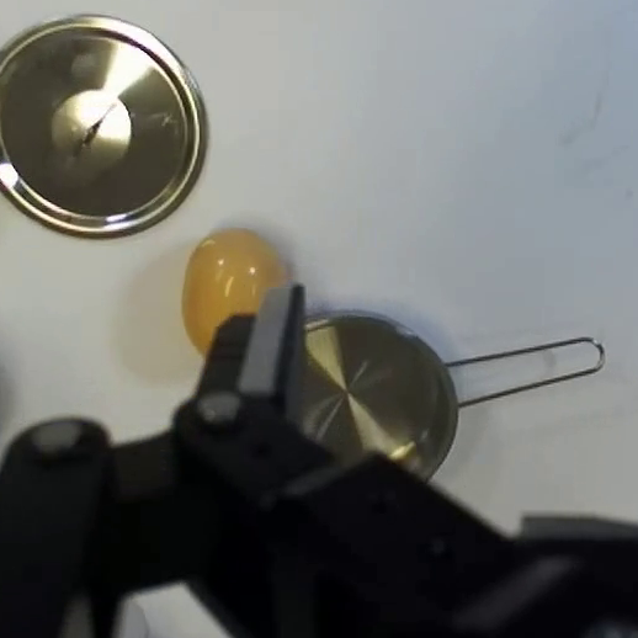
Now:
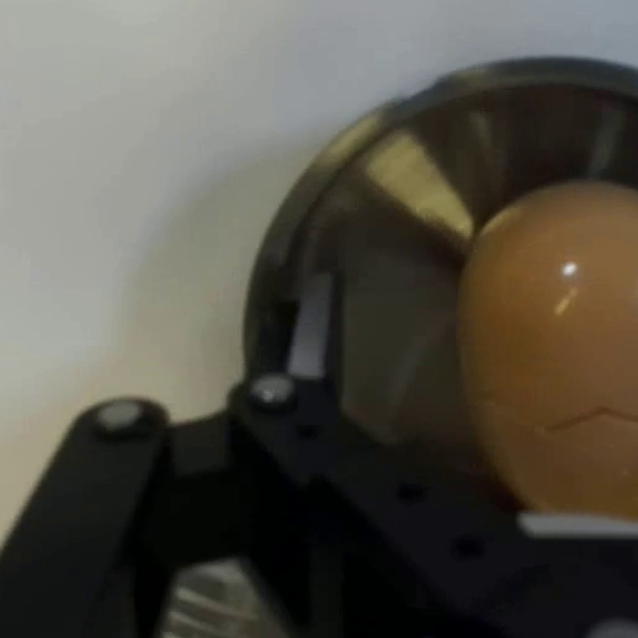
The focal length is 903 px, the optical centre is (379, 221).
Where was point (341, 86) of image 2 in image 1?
hidden
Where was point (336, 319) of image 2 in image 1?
on the gripper
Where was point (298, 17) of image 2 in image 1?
hidden
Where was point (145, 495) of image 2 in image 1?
on the gripper
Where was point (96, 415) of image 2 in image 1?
on the gripper
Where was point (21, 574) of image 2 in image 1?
on the gripper
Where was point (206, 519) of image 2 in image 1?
on the gripper
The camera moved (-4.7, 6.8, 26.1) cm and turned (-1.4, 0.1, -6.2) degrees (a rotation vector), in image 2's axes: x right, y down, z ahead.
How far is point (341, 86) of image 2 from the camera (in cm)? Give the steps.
Match in image 1: hidden, so can't triangulate
Estimated depth ≈ 16.5 cm
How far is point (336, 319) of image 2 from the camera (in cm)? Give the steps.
Match in image 1: it moves with the camera, so can't triangulate
Estimated depth ≈ 14.3 cm
